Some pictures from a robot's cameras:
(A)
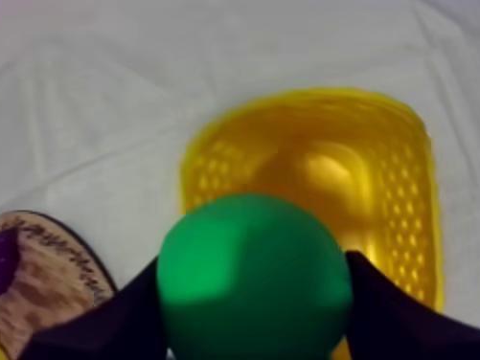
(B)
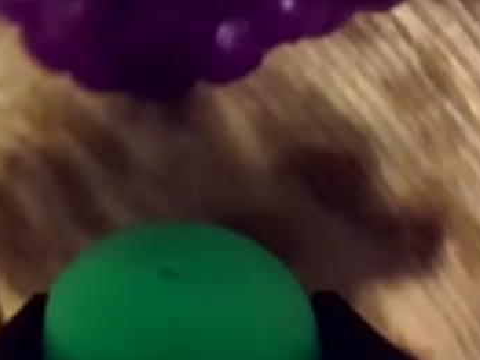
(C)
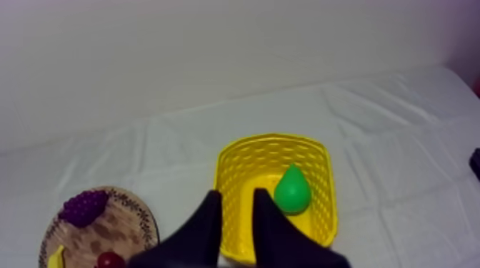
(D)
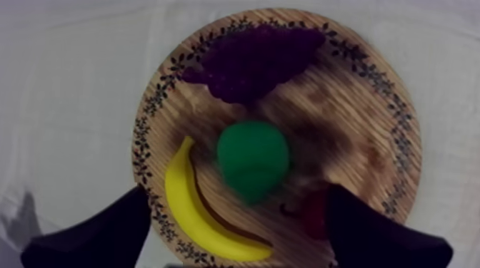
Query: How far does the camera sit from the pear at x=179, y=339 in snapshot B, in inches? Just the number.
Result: 3.8
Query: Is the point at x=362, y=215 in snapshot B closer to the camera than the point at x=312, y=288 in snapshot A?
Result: No
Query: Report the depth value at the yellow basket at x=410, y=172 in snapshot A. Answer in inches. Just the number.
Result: 10.2
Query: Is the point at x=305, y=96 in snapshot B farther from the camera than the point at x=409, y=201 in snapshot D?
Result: No
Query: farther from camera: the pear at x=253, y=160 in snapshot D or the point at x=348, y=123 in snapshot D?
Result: point at x=348, y=123 in snapshot D
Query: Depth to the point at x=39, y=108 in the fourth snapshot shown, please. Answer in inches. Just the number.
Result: 13.5
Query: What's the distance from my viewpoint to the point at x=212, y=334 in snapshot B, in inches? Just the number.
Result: 3.9
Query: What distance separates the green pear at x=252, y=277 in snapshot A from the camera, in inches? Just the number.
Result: 3.8
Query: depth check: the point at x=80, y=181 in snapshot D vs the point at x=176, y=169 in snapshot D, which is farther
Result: point at x=80, y=181 in snapshot D
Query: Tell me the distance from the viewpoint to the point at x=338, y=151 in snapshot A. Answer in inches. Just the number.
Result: 13.1
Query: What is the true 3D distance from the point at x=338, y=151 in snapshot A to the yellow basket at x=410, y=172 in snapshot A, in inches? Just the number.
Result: 3.3
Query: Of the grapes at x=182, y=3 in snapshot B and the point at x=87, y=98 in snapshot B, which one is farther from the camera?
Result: point at x=87, y=98 in snapshot B
